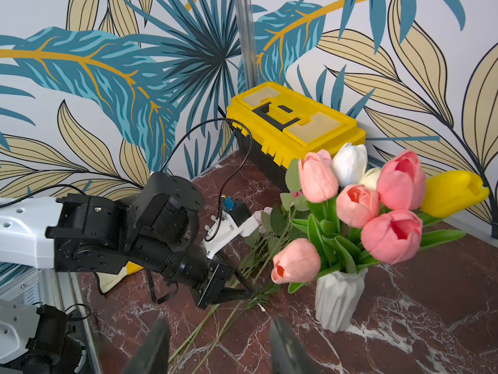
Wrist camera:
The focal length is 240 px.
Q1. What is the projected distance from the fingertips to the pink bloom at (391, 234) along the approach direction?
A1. 84mm forward.

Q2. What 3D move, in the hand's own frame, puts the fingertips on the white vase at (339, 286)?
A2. It's 160mm right, 161mm down and 174mm forward in the gripper's frame.

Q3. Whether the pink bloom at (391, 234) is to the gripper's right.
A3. yes

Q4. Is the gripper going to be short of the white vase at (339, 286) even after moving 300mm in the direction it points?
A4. no

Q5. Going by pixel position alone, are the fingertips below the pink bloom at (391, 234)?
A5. Yes.

